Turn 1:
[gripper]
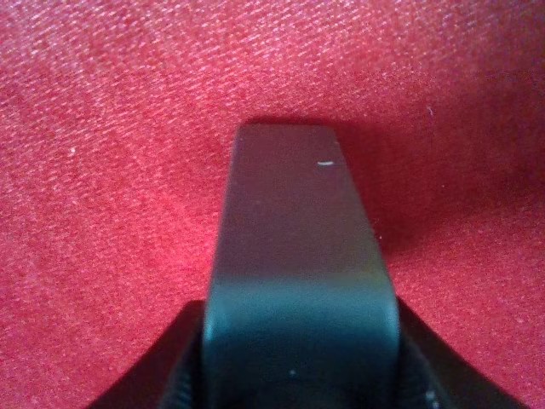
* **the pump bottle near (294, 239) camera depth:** 10.5 cm.
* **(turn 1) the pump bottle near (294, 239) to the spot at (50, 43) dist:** 11.4 cm.
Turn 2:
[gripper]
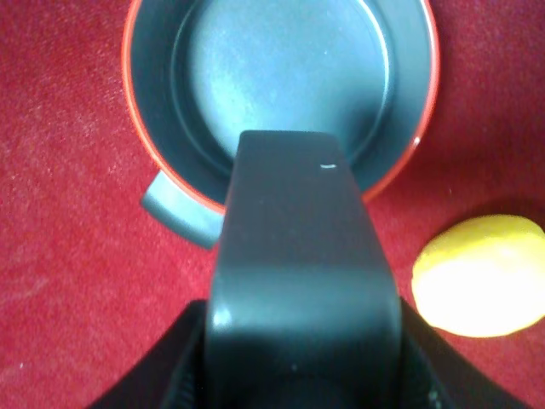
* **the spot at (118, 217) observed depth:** 33.0 cm.
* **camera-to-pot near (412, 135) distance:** 24.6 cm.
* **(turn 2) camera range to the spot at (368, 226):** 11.2 cm.
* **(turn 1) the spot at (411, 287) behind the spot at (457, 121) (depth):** 3.1 cm.
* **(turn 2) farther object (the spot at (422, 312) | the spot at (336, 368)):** The spot at (422, 312).
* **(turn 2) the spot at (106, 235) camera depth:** 33.2 cm.
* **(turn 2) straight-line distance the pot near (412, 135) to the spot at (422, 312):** 10.8 cm.
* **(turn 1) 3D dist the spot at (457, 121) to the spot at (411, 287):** 7.0 cm.
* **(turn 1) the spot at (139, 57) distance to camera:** 16.9 cm.
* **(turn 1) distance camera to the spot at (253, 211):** 11.6 cm.
